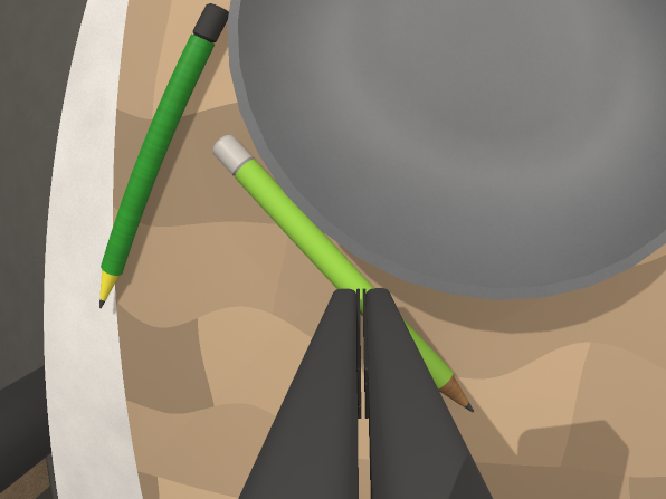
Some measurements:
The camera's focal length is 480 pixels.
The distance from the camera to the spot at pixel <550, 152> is 0.125 m.
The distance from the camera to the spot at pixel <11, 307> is 1.080 m.
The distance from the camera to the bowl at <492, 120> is 0.127 m.
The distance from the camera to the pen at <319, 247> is 0.141 m.
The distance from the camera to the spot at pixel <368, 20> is 0.129 m.
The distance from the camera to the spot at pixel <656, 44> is 0.107 m.
